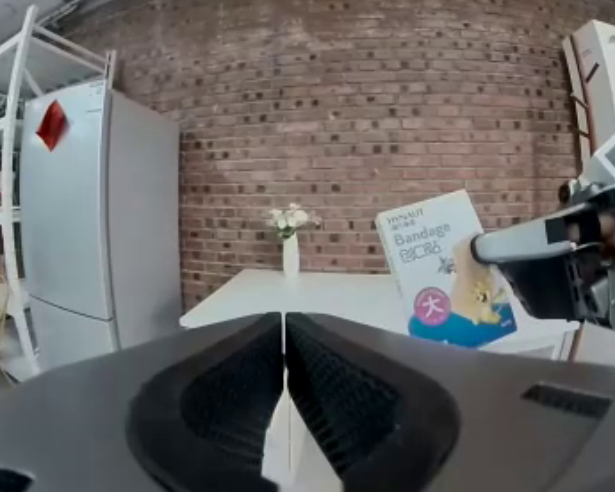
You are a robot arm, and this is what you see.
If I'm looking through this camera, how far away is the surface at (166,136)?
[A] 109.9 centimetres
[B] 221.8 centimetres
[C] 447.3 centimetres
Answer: A
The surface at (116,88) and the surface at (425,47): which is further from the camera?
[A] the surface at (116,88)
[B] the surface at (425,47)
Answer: A
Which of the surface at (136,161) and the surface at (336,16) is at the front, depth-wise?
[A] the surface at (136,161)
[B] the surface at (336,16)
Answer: A
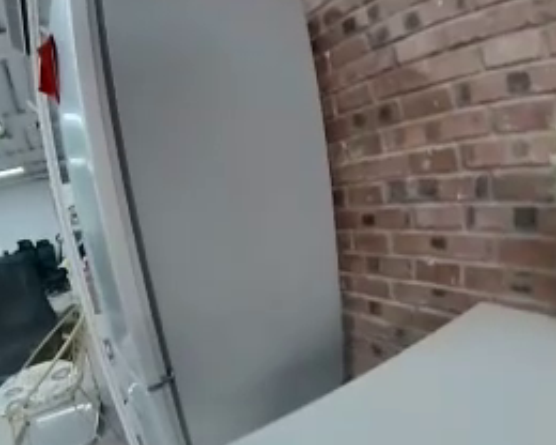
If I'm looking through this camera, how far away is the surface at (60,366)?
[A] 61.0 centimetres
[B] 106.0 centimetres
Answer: B
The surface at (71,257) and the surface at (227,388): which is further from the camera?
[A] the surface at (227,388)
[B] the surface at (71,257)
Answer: B
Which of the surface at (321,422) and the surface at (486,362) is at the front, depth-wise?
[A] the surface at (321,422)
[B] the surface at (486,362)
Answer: A
